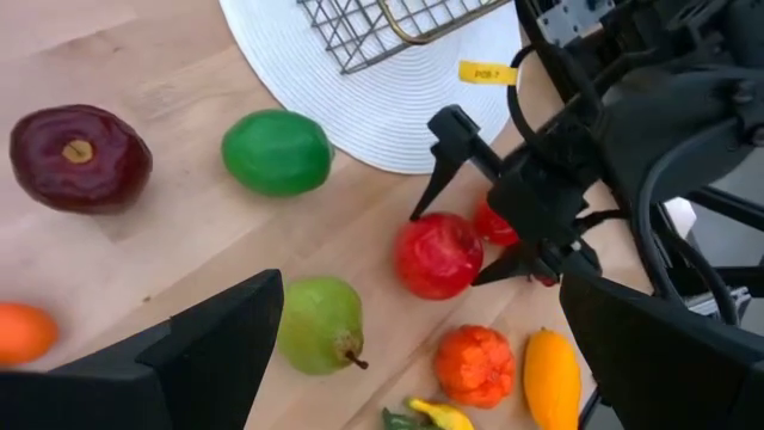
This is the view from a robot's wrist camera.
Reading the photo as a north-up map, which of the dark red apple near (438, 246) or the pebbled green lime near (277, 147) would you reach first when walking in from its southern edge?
The dark red apple

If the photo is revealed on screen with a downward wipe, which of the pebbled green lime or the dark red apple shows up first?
The pebbled green lime

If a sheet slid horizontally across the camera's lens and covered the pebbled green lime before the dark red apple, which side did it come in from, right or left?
Left

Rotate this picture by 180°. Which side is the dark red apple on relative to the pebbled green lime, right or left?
Left

